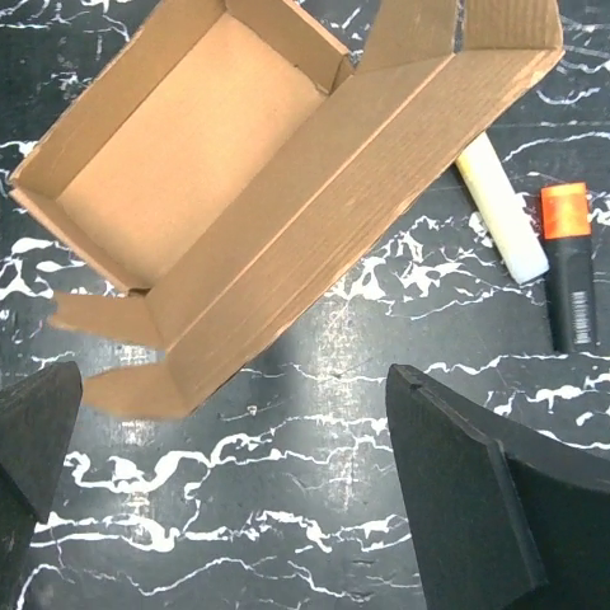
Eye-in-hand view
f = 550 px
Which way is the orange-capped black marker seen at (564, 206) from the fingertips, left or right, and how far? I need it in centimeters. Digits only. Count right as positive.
20.1

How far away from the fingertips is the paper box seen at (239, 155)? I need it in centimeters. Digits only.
23.7

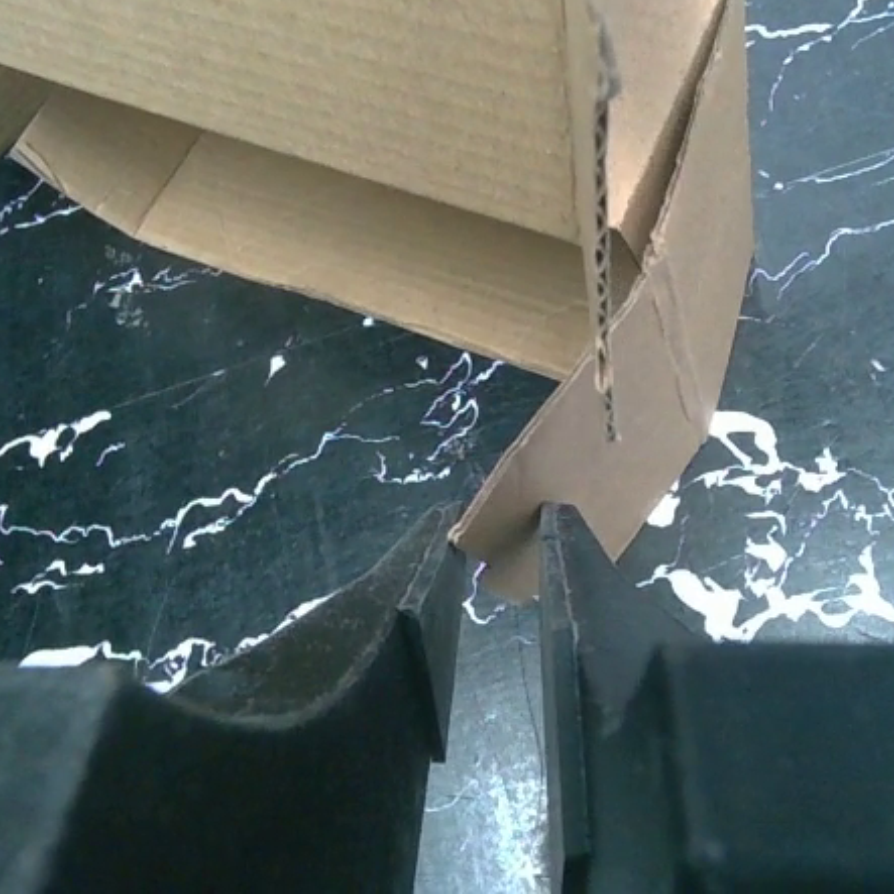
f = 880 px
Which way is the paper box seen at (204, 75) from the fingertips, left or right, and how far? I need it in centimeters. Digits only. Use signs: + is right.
-4.7

